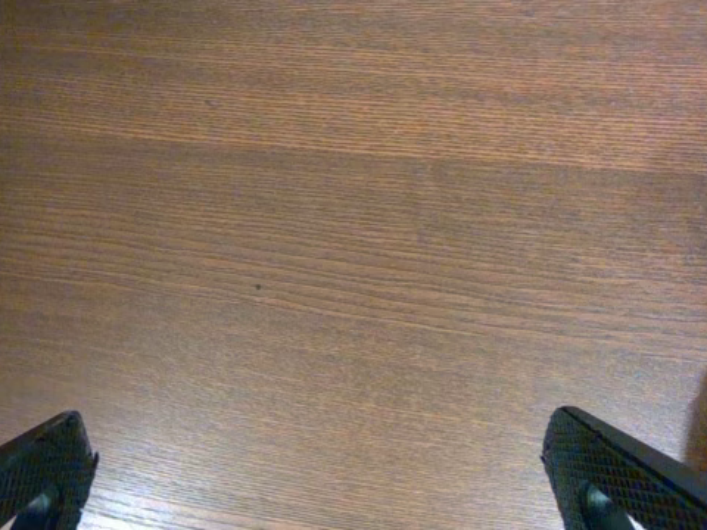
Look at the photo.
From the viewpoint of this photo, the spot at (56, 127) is 13 inches away.
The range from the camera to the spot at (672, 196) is 11 inches.
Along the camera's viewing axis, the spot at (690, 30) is 11 inches out.
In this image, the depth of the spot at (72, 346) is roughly 13 inches.
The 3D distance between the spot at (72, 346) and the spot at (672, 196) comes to 16 inches.
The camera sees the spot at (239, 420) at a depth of 12 inches.
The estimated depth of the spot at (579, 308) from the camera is 11 inches.
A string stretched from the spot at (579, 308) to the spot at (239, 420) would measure 9 inches.
